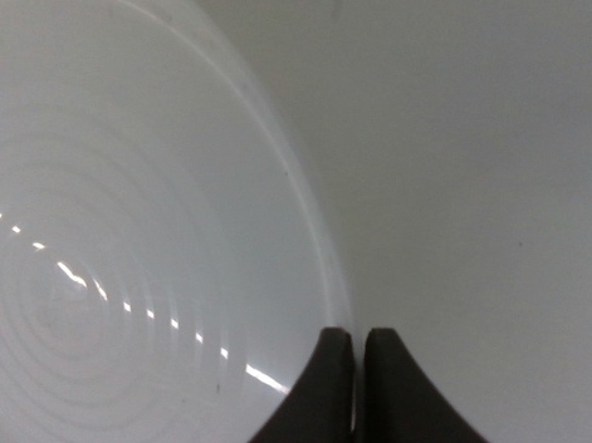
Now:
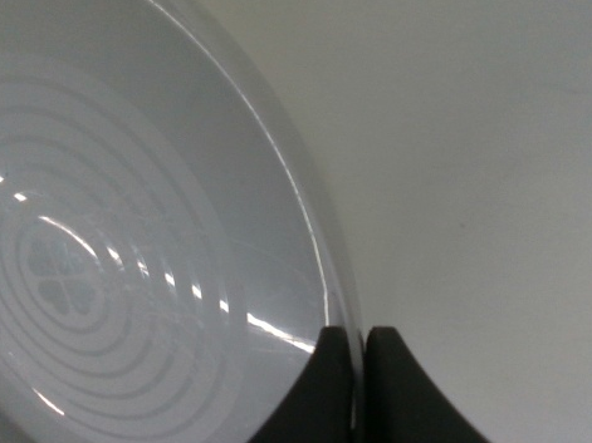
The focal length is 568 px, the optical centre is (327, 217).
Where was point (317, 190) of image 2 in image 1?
[364, 204]
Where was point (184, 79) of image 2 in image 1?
[242, 88]
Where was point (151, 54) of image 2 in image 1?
[213, 62]
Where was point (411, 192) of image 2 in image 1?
[461, 209]
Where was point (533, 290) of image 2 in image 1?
[579, 315]
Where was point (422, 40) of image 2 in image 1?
[482, 62]
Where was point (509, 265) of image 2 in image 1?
[556, 287]
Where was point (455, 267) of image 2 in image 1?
[500, 288]
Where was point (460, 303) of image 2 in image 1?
[503, 326]
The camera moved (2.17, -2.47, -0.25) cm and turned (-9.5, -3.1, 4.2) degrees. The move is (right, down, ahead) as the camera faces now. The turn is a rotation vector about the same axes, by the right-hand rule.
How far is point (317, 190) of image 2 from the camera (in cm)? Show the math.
Same point in image 1: (364, 204)
Lens distortion: small
With the camera's turn undone = (364, 204) rotated by (9.5, 3.1, -4.2) degrees = (391, 104)
Shift in y = 104 - 190 = -86 px
Pixels from centre = 104 - 217 = -113 px
Depth = (focal length * move down - pixels from centre * move ahead) / shift = (568 * (-2.47) - (-113) * (-0.25)) / (-86) = (-1402.96 - 28.25) / (-86) = -1431.21 / (-86) = 16.6 cm
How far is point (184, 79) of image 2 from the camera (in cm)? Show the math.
Same point in image 1: (242, 88)
Lens distortion: small
With the camera's turn undone = (242, 88) rotated by (9.5, 3.1, -4.2) degrees = (256, -9)
Shift in y = -9 - 79 = -88 px
Pixels from centre = -9 - 217 = -226 px
Depth = (focal length * move down - pixels from centre * move ahead) / shift = (568 * (-2.47) - (-226) * (-0.25)) / (-88) = (-1402.96 - 56.5) / (-88) = -1459.46 / (-88) = 16.6 cm
